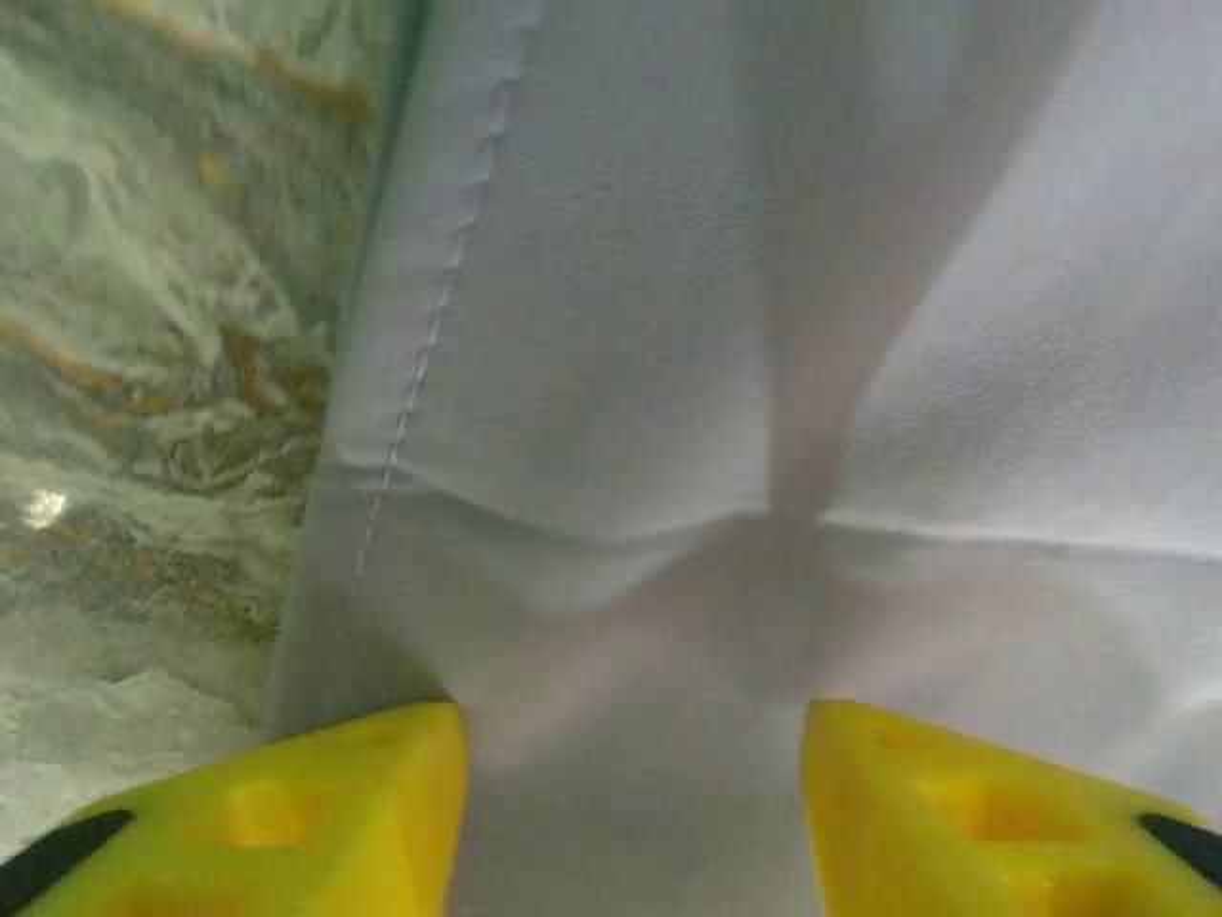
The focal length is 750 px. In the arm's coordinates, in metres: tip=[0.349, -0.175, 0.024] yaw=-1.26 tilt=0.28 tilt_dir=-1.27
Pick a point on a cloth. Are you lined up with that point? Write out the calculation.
Cloth: at (778, 377)
Where the gripper would land: (613, 696)
Offset right in the picture ≈ 0.019 m
Offset up in the picture ≈ 0.043 m
Picture right, in the arm's axes = (cos(yaw), sin(yaw)) = (cos(-1.26), sin(-1.26)) = (0.306, -0.952)
Picture up, in the arm's axes = (-sin(yaw), cos(yaw)) = (0.952, 0.306)
Move = offset right × picture right + offset up × picture up = 0.019 × (0.306, -0.952) + 0.043 × (0.952, 0.306) = (0.047, -0.005) m
New position = tip + move = (0.349, -0.175) + (0.047, -0.005) = (0.396, -0.180) m
Distance to move = √(0.047² + (-0.005)²) = 0.047 m
Lined up (within 0.02 m)? 0.047 ≥ 0.02, so no
